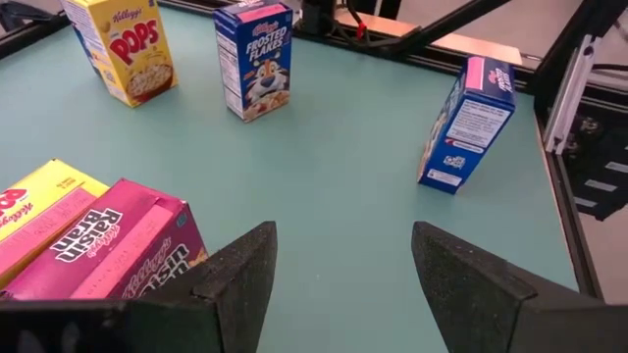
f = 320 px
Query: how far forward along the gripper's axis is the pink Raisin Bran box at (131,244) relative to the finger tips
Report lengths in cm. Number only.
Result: 3.1
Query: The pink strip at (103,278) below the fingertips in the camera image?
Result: yes
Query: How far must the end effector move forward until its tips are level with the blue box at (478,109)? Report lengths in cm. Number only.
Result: 17.3
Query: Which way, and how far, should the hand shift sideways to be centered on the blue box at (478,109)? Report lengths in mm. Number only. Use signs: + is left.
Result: -125
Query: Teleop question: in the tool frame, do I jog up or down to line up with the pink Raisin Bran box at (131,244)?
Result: down
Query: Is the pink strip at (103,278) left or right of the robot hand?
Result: left
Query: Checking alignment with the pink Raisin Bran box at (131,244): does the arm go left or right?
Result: left
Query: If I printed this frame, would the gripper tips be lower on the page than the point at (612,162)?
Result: yes
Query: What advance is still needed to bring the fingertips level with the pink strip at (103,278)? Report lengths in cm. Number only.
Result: 1.6
